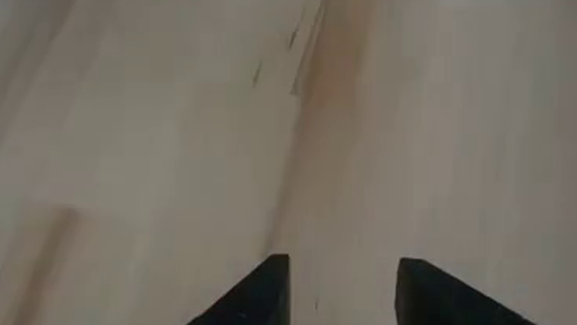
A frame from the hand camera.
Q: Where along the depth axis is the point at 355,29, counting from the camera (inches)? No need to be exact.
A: 8 inches
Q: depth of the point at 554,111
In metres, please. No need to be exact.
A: 0.19 metres
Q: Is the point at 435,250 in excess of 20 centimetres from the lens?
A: nope
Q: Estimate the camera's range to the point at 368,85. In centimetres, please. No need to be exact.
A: 20 centimetres
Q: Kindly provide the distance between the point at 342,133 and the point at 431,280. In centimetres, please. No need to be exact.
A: 11 centimetres
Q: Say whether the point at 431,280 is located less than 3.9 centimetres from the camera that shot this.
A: nope
